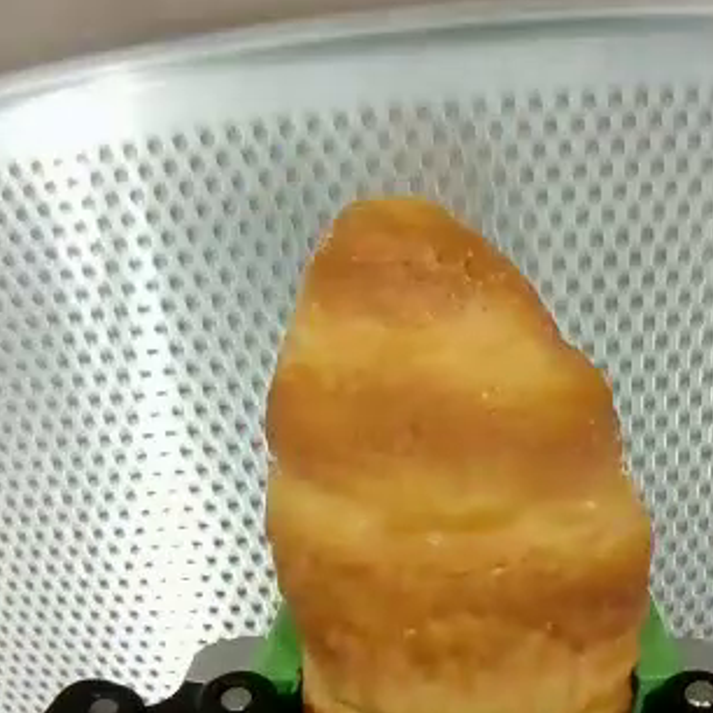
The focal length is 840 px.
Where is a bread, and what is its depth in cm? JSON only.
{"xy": [460, 530], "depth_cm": 9.5}
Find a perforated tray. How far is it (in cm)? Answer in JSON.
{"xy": [10, 294], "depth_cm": 24.7}
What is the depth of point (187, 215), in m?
0.244
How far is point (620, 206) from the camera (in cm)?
25.2
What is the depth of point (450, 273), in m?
0.099
